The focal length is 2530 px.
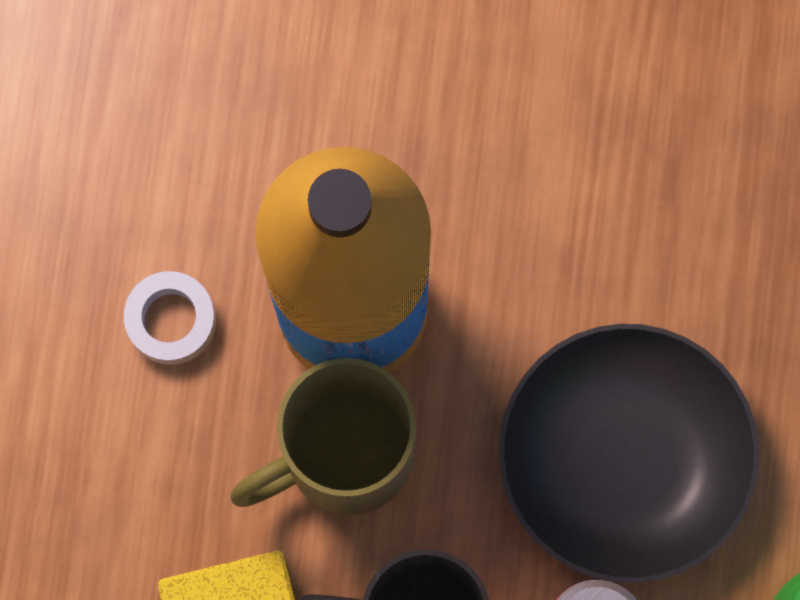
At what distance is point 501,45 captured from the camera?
1.526 metres

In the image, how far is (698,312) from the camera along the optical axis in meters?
1.498

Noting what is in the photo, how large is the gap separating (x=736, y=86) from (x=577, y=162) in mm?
107

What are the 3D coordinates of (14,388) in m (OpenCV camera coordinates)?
(-0.227, 0.052, 1.491)

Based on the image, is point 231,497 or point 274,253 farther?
point 231,497

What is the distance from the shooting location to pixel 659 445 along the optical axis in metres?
1.480

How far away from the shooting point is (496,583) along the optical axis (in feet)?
4.825

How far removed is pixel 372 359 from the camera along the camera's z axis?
140.9 cm

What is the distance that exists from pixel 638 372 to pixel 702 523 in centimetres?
9.6

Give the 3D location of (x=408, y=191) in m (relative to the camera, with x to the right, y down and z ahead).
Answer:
(0.004, -0.054, 1.260)

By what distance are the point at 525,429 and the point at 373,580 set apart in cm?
14.9

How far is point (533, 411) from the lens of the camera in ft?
4.829

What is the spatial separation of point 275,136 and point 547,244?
0.175 meters

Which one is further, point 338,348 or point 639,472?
point 639,472

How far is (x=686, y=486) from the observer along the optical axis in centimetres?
147.6

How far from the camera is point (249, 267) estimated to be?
150.3 centimetres

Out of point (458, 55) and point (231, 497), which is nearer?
point (231, 497)
